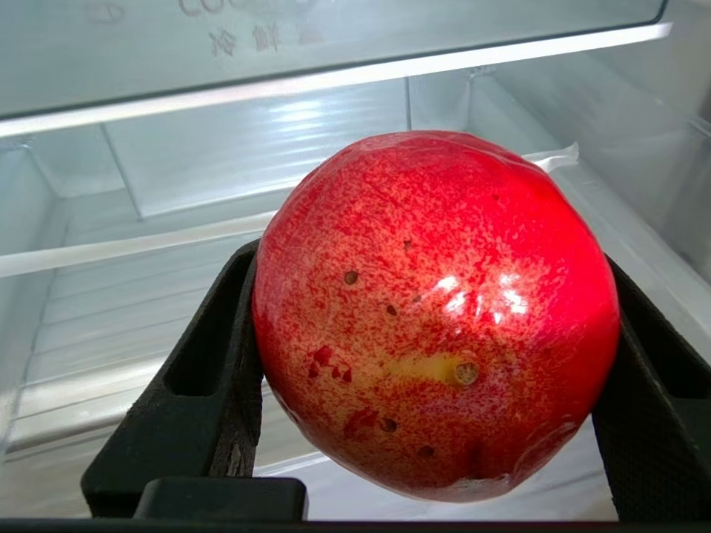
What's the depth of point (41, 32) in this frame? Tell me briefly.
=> It's about 230 mm away.
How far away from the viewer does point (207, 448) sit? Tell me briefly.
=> Close to 70 mm.
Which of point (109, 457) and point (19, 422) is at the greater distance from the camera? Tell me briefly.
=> The farther one is point (19, 422).
